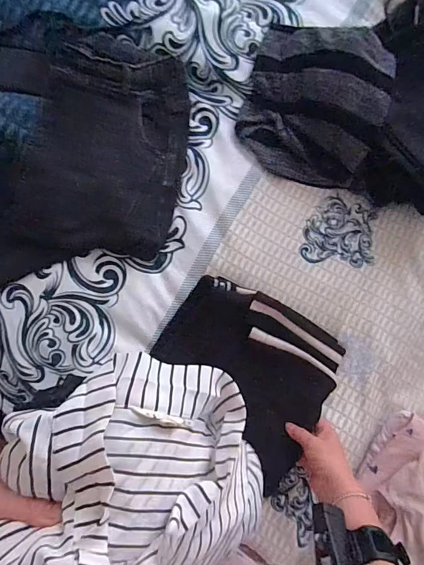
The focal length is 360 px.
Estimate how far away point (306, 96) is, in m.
0.514
